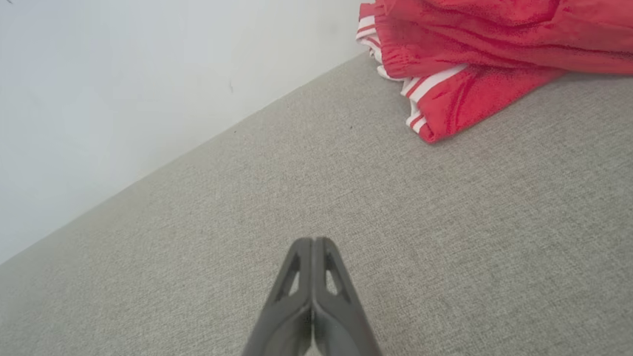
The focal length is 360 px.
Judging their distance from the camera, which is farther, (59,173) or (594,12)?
(59,173)

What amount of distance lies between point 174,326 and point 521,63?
247 millimetres

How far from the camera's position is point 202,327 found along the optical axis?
0.635ft

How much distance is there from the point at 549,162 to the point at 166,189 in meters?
0.305

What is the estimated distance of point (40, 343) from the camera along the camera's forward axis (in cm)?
25.0

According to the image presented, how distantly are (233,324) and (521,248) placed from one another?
0.142m

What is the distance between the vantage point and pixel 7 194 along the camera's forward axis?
592 mm

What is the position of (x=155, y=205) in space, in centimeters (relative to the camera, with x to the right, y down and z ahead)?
(-14.3, 2.5, 32.5)

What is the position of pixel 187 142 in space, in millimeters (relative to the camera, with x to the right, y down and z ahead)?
(-205, -55, 587)

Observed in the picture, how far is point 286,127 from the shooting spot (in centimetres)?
32.5

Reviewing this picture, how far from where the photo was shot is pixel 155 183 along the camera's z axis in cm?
37.1

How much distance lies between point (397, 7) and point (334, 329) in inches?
7.24

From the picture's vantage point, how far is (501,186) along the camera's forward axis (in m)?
0.173

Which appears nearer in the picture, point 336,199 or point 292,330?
point 292,330

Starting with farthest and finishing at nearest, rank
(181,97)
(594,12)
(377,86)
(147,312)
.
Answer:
(181,97) > (377,86) > (147,312) > (594,12)

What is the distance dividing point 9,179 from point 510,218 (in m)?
0.714

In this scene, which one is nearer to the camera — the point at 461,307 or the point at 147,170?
the point at 461,307

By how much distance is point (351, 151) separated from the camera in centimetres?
24.7

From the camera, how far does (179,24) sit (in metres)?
0.498

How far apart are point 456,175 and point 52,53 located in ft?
1.798

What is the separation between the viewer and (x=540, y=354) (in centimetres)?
11.9

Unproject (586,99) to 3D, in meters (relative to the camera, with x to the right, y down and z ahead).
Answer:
(0.141, -0.041, 0.189)

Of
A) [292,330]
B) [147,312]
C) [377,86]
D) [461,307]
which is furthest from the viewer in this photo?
[377,86]
